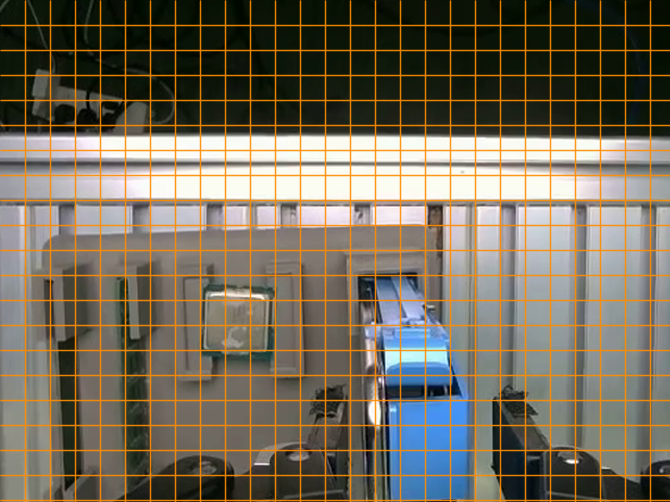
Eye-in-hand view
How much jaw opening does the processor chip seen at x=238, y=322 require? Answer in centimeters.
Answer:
It measures about 3.5 centimeters.
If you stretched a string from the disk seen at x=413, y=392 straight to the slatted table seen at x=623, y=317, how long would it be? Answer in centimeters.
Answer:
Around 20.1 centimeters.
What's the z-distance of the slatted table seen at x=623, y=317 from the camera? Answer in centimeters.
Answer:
Maybe 29.9 centimeters.
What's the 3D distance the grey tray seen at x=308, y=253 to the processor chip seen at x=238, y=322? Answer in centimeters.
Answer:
The distance is about 4.9 centimeters.
